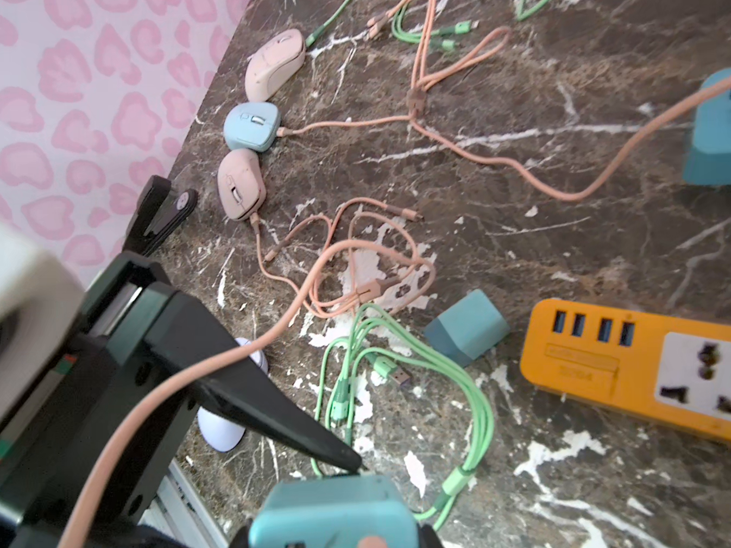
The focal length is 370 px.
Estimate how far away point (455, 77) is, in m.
0.34
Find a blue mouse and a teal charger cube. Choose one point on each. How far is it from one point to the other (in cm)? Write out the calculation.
Blue mouse: at (252, 121), depth ≈ 47.5 cm
Teal charger cube: at (462, 333), depth ≈ 23.4 cm
Gap across the image ≈ 30.0 cm
Depth gap = 47.5 − 23.4 = 24.1 cm
Straight-line distance = √(gap across the image² + depth gap²) = √(30.0² + 24.1²) = 38.5 cm
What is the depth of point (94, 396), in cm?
10.2
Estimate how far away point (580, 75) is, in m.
0.28
